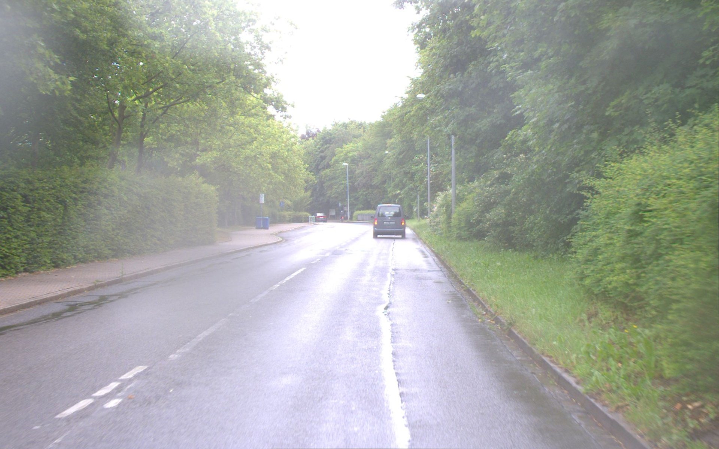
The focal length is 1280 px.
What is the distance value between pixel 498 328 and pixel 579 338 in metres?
3.52

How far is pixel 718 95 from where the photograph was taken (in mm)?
17726

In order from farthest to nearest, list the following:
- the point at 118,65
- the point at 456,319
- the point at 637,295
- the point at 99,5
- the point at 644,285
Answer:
1. the point at 118,65
2. the point at 99,5
3. the point at 456,319
4. the point at 637,295
5. the point at 644,285

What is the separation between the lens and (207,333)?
49.2ft

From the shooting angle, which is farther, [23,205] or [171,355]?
[23,205]

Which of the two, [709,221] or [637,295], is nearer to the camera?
[709,221]

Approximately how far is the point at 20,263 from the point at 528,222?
1182 centimetres

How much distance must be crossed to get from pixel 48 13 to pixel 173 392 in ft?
62.5

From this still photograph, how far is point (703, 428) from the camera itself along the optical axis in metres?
7.94

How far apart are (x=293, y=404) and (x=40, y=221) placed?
19.4 metres

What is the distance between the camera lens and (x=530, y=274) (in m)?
20.8

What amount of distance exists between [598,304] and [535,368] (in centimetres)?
338

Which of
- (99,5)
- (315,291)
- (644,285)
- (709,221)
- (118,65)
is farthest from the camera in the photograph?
(118,65)

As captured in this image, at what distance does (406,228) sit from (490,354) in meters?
54.8

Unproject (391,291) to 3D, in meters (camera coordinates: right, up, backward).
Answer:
(0.60, -1.24, -22.41)

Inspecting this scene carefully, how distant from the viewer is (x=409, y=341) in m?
14.4

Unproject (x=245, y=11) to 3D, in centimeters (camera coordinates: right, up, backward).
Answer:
(-339, 630, -3904)

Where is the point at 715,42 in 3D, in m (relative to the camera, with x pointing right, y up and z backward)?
(5.07, 2.49, -18.15)

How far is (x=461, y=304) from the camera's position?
1999 centimetres

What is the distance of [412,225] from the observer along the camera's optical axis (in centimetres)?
6793

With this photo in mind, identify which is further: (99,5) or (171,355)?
(99,5)

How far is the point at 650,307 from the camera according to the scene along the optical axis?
43.3ft

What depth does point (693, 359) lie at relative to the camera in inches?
336
